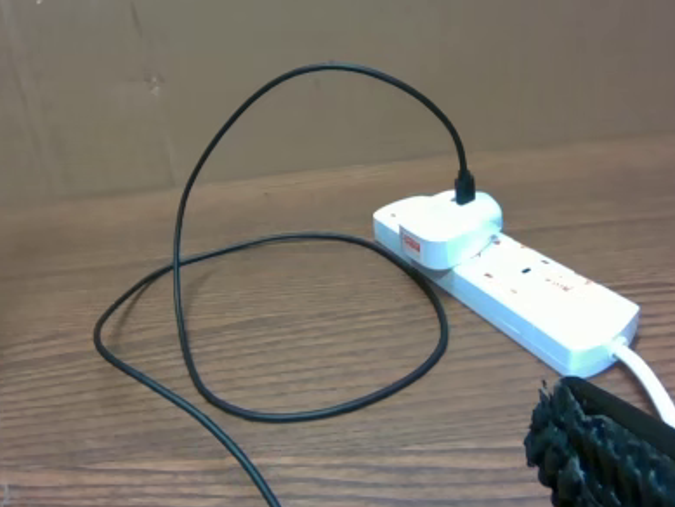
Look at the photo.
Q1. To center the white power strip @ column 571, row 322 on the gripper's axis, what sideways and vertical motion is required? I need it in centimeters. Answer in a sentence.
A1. The gripper should go 17.0 cm right and 12.8 cm down.

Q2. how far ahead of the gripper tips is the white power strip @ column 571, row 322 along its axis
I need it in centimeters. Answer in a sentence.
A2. The white power strip @ column 571, row 322 is 19.4 cm ahead.

